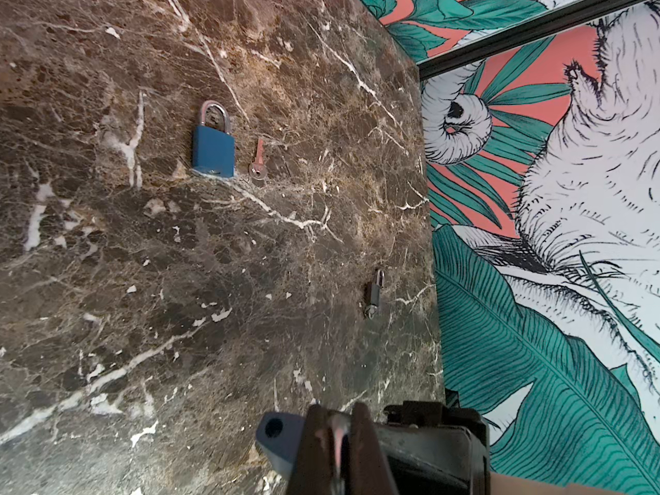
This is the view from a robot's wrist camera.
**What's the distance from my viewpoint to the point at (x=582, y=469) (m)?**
About 0.664 m

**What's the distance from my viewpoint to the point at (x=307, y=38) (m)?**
About 0.445 m

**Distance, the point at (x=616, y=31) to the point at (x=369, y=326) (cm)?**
About 71.3 cm

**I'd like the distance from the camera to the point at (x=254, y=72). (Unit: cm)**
About 36.5 cm

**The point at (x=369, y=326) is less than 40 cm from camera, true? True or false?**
False

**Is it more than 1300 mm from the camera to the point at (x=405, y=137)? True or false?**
False

